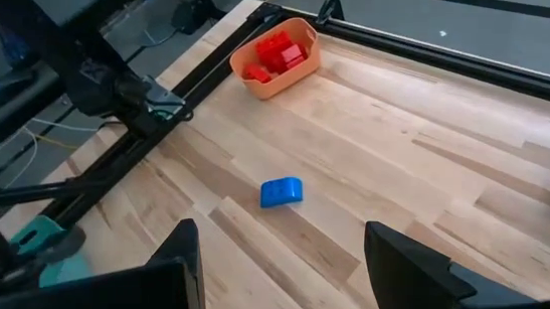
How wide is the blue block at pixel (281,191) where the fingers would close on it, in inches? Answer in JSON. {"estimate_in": 1.5}
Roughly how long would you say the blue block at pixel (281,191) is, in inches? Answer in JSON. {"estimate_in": 2.4}
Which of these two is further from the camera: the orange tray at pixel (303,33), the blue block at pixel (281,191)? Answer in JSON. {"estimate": "orange tray"}
